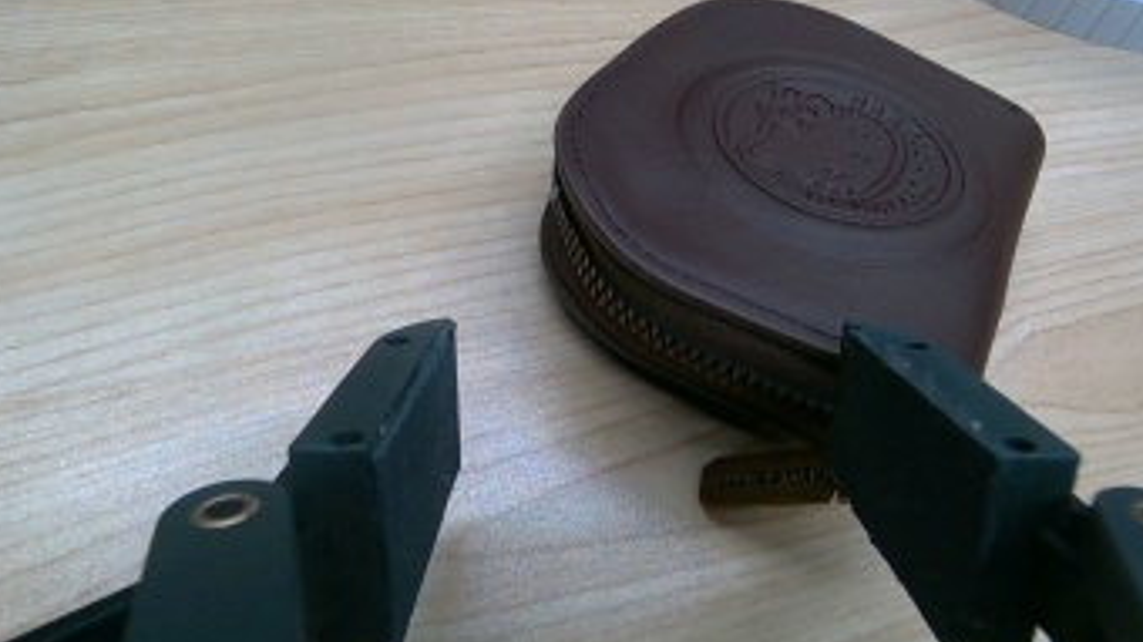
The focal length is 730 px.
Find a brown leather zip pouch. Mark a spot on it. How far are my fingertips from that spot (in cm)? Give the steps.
Where the fingertips would meet: pixel (640, 381), depth: about 11.4 cm
Brown leather zip pouch: pixel (795, 173), depth: about 13.3 cm
Ahead = object depth - fingertip depth = 13.3 - 11.4 = 1.9 cm
Right of the fingertips: about 3.0 cm
Down from the fingertips: about -3.7 cm
Total distance = sqrt(ahead^2 + right^2 + down^2) = sqrt(1.9^2 + 3.0^2 + (-3.7)^2) = 5.1 cm
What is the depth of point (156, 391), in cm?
12.6
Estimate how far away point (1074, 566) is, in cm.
6.4
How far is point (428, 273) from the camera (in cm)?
14.8
